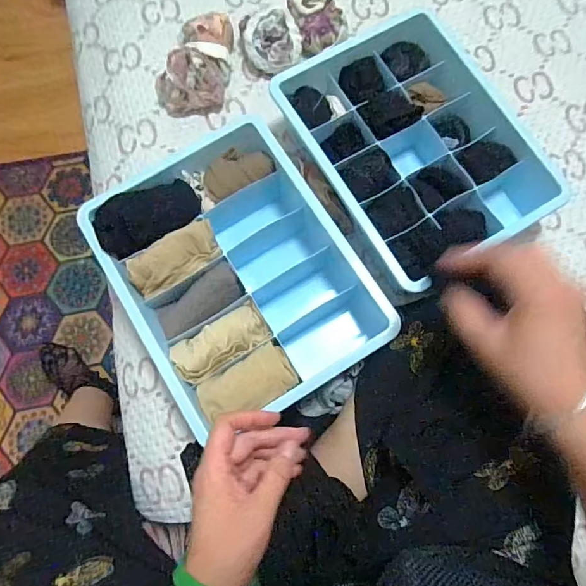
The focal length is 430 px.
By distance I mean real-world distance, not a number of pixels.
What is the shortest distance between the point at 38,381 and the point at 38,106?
68.3 centimetres

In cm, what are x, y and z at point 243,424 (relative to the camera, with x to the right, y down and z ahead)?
(-3.9, 10.5, 33.6)

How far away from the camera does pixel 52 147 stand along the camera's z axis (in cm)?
111.0

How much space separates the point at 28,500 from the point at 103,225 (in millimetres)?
324

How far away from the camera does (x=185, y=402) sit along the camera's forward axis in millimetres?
424

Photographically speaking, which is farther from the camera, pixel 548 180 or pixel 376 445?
pixel 548 180

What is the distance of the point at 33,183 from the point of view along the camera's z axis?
109.7cm

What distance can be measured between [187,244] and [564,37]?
60.6 cm

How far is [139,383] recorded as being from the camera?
0.511 m

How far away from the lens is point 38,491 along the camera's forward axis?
0.498 metres

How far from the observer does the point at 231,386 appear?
0.436m

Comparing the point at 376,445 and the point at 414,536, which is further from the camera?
the point at 376,445

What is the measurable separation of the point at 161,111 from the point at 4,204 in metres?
0.704

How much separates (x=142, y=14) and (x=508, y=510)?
754mm

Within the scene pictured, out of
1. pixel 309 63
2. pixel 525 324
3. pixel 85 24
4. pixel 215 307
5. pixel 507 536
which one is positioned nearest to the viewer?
pixel 525 324

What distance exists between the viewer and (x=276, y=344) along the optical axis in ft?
1.502

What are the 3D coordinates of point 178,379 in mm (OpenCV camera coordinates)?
(-115, 88, 434)

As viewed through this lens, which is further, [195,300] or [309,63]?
[309,63]

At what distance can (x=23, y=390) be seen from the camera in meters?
0.951

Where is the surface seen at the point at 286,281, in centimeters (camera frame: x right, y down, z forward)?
(-0.6, -1.2, 52.2)

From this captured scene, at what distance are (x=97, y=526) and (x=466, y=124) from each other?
62.8cm

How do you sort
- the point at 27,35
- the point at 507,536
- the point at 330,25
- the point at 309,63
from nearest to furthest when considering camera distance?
the point at 507,536 < the point at 309,63 < the point at 330,25 < the point at 27,35

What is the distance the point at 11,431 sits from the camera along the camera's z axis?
92.6 centimetres
